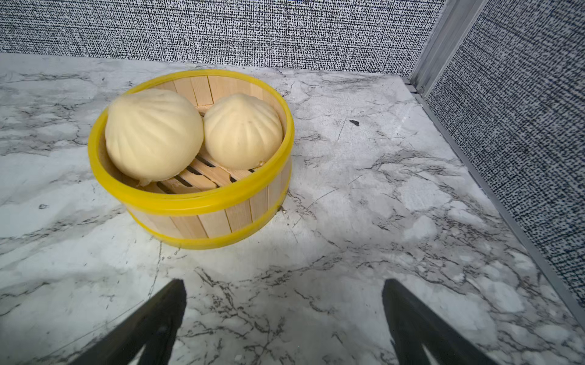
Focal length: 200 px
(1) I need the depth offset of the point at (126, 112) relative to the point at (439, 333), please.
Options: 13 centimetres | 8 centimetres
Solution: 8 centimetres
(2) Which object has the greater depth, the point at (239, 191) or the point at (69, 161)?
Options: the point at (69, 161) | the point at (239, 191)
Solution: the point at (69, 161)
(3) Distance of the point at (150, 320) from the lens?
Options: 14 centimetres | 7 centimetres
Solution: 7 centimetres
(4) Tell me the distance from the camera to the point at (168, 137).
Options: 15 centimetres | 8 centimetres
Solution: 15 centimetres
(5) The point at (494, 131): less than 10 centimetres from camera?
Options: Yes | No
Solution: No
